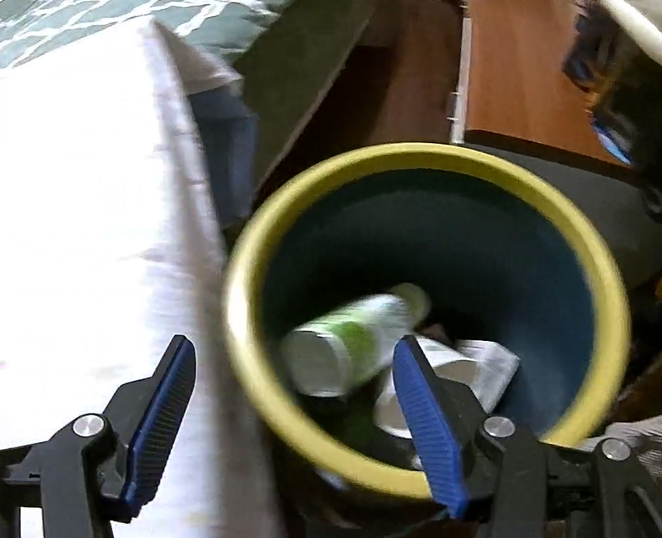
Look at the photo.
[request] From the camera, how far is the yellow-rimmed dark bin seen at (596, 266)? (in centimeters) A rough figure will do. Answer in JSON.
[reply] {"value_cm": 23}
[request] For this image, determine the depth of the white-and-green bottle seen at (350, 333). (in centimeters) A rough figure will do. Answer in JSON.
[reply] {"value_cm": 28}
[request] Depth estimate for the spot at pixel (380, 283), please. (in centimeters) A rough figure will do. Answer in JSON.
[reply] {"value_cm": 37}
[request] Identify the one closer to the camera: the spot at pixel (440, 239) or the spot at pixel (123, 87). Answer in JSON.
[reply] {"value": "spot at pixel (123, 87)"}
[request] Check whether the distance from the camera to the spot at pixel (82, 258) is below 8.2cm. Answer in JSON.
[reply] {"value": false}
